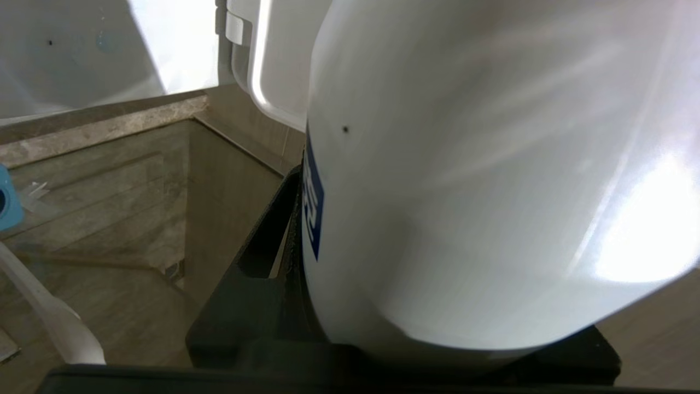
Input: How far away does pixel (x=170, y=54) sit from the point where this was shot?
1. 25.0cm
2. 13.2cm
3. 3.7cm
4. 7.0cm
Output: 1. 25.0cm
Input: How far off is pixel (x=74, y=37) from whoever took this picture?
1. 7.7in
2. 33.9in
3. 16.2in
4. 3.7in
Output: 1. 7.7in
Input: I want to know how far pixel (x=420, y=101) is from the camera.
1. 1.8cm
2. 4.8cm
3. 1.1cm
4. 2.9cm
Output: 2. 4.8cm
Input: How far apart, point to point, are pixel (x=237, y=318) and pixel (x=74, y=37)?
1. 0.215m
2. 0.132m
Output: 1. 0.215m
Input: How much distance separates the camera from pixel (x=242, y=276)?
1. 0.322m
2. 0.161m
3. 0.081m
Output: 3. 0.081m
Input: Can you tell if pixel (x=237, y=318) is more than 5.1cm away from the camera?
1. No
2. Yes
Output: 2. Yes
